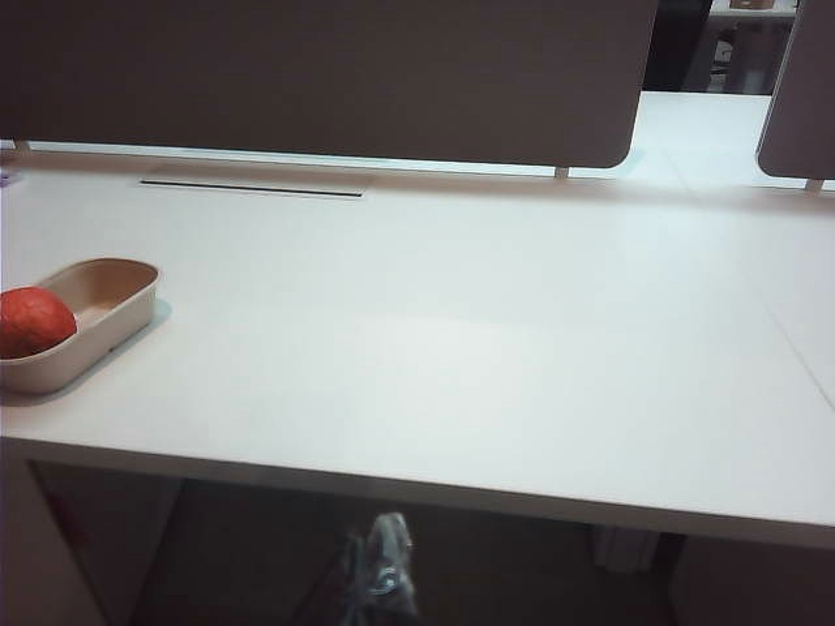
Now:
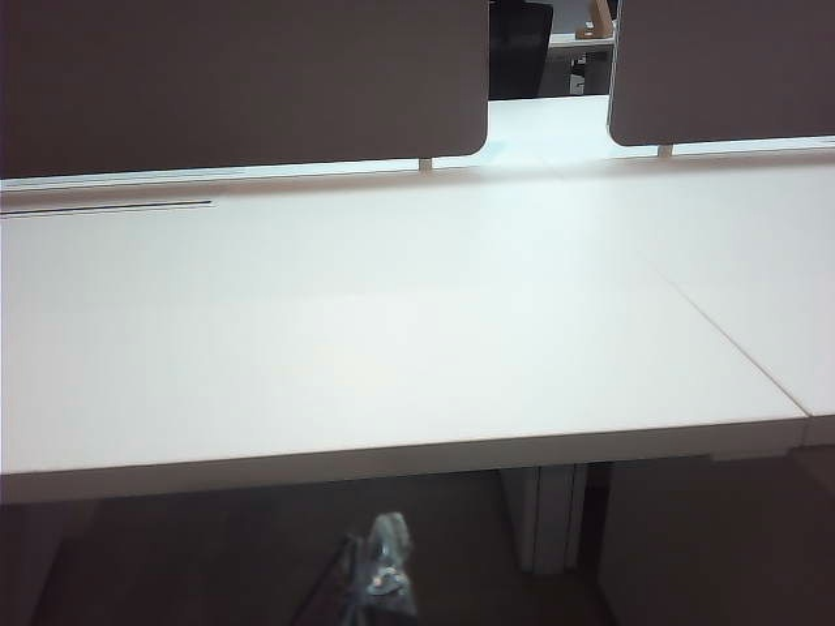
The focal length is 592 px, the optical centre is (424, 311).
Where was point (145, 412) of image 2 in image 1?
[322, 417]
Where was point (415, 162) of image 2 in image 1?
[552, 169]
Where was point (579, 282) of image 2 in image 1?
[706, 340]
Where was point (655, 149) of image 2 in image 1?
[804, 182]
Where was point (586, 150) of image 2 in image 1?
[730, 172]
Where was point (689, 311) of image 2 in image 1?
[812, 391]
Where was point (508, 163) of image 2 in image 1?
[646, 179]
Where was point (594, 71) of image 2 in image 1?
[744, 40]
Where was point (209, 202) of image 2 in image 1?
[357, 195]
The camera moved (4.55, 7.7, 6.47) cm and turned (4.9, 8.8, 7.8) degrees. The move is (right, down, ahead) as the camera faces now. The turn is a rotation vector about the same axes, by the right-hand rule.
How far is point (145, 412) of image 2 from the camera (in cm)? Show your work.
In image 1: (322, 417)
Lens distortion: small
Without the rotation = (322, 417) rotated by (-4.9, -8.8, -7.8) degrees = (242, 495)
Shift in x = 242 − 145 = 97 px
Pixels from centre = 242 − 424 = -182 px
Depth = (focal length × move right − pixels from centre × move ahead) ÷ shift = (592 × 4.55 − (-182) × 6.47) ÷ 97 = (2693.6 − (-1177.54)) ÷ 97 = 3871.14 ÷ 97 = 39.9 cm
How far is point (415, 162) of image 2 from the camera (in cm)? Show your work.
In image 1: (552, 169)
Lens distortion: small
Without the rotation = (552, 169) rotated by (-4.9, -8.8, -7.8) degrees = (442, 214)
Shift in y = 214 − 162 = 52 px
Pixels from centre = 214 − 311 = -97 px
Depth = (focal length × move down − pixels from centre × move ahead) ÷ shift = (592 × 7.7 − (-97) × 6.47) ÷ 52 = (4558.4 − (-627.59)) ÷ 52 = 5185.99 ÷ 52 = 99.7 cm
